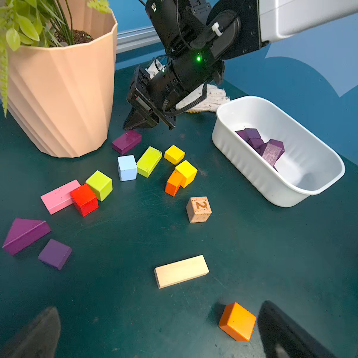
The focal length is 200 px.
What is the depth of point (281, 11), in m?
0.187
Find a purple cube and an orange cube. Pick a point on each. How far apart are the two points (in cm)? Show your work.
Purple cube: at (54, 253), depth ≈ 26.7 cm
Orange cube: at (237, 321), depth ≈ 24.2 cm
Gap in the image plane ≈ 24.3 cm
Depth gap = 26.7 - 24.2 = 2.5 cm
Total distance = √(gap in the image plane² + depth gap²) = √(24.3² + 2.5²) = 24.4 cm
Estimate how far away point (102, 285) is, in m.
0.269
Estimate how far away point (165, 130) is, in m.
0.447
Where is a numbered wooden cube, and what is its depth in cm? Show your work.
Pixel: (198, 209)
Edge pixels: (197, 197), (200, 222)
Span in pixels = √((200 - 197)² + (222 - 197)²) = 25 px
Actual span ≈ 3.9 cm
Distance from the camera = focal length × actual span / span in pixels = 200 × 3.9 / 25 = 31.2 cm
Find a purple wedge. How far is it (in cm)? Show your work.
Pixel: (25, 233)
Edge pixels: (15, 219), (30, 244)
Span in pixels = √((30 - 15)² + (244 - 219)²) = 29 px
Actual span ≈ 3.8 cm
Distance from the camera = focal length × actual span / span in pixels = 200 × 3.8 / 29 = 26.2 cm
